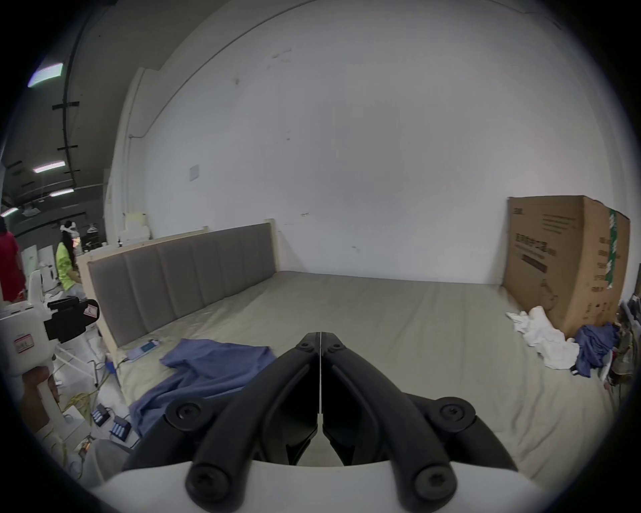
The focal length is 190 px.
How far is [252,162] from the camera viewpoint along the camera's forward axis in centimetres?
131.7

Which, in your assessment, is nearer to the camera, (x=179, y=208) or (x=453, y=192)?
(x=453, y=192)

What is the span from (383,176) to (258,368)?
105.5 centimetres

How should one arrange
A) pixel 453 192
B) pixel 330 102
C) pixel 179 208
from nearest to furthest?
1. pixel 453 192
2. pixel 330 102
3. pixel 179 208

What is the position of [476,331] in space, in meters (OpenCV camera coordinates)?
(0.536, 0.255, 0.471)

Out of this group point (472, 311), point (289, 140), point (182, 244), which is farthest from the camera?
point (289, 140)

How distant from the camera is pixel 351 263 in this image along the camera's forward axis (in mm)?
1174

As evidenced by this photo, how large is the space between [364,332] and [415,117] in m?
1.119

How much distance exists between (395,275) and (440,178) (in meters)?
0.615

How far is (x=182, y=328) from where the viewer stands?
612 mm

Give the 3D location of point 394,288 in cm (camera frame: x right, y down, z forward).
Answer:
(38.1, 16.1, 91.3)

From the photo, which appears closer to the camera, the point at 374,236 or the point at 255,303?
the point at 255,303

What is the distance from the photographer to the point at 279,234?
4.473 feet

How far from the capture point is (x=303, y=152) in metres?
1.130

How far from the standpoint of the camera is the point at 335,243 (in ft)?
3.919

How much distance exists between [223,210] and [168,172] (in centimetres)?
154.7

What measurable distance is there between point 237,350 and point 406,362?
0.493 meters

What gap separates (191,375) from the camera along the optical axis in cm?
37.7

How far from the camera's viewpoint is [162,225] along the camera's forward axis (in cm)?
233.1

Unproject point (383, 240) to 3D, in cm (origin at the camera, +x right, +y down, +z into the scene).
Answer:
(36.8, -9.8, 105.6)

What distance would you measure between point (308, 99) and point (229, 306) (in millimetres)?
1373

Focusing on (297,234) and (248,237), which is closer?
(248,237)

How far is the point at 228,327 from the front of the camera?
2.123 ft
